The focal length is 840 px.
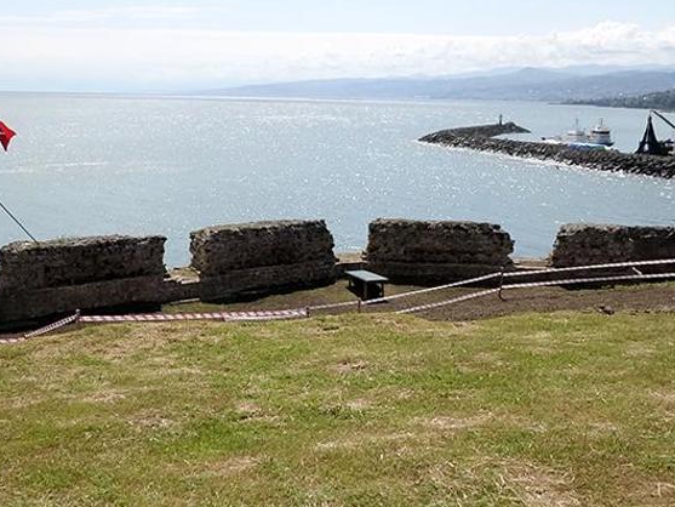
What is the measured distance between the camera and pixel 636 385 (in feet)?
36.4

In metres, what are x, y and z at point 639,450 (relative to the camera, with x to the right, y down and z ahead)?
(3.13, 2.04, 8.86)

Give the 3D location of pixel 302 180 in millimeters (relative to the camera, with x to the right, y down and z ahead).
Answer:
(-3096, -6439, 73556)

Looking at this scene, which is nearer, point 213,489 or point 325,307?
point 213,489

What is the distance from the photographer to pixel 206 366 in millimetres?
12472

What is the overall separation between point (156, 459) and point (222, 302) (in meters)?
10.3

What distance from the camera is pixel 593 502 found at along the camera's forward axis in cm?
780

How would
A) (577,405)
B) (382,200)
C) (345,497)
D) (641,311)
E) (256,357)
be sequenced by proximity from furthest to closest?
1. (382,200)
2. (641,311)
3. (256,357)
4. (577,405)
5. (345,497)

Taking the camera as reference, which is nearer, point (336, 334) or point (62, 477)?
point (62, 477)

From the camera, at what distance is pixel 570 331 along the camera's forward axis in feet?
47.3

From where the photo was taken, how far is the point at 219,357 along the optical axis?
13025 millimetres

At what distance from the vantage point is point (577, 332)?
1431cm

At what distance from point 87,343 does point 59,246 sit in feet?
14.2

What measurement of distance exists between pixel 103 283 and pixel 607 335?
1044cm

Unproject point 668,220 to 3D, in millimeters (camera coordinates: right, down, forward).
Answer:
(19962, -2014, 51620)

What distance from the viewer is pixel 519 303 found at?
59.7ft

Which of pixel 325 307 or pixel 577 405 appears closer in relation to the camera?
pixel 577 405

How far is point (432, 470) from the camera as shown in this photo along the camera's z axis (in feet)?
27.4

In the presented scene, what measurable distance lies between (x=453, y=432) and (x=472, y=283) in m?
11.9

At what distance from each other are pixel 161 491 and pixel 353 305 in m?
10.8

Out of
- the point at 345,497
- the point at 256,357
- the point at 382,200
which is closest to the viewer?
the point at 345,497

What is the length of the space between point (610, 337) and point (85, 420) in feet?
27.6

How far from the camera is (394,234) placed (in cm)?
2143
